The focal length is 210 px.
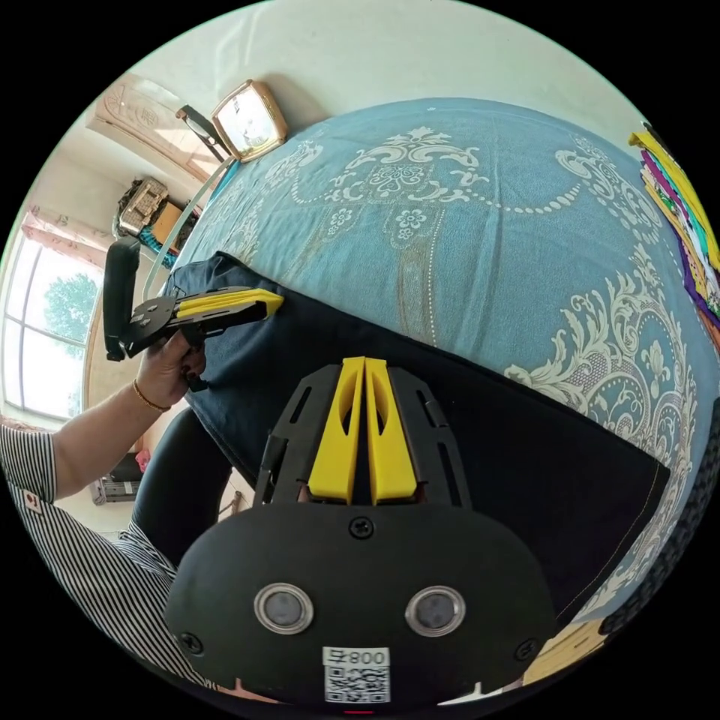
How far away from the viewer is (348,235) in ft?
0.857

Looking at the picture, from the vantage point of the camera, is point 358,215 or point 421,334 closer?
point 421,334

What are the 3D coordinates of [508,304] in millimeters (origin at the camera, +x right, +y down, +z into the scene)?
(138, -60, 166)

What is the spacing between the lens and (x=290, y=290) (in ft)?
0.909

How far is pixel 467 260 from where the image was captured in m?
0.189

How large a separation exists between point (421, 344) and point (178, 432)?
1.539 feet

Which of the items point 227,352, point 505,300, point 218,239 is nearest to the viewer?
point 505,300

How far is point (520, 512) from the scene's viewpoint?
12.0 centimetres

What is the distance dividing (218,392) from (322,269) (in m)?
0.250

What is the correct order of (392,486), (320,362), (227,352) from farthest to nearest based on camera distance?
(227,352), (320,362), (392,486)

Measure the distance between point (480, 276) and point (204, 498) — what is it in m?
0.553

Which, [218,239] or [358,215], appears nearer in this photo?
[358,215]

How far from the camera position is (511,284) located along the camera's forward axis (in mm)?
168

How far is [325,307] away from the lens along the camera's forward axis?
238mm

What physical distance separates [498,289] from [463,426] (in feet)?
0.438

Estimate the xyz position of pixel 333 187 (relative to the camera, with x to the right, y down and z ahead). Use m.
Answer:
(-0.054, -0.334, 0.306)

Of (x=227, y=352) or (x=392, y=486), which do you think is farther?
(x=227, y=352)

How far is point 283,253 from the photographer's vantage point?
0.315m

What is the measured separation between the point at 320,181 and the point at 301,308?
314 mm

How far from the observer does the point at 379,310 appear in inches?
8.57

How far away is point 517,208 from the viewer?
0.565 feet

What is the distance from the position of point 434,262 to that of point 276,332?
0.686 feet

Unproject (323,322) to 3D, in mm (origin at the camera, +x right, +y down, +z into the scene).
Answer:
(-44, -52, 234)
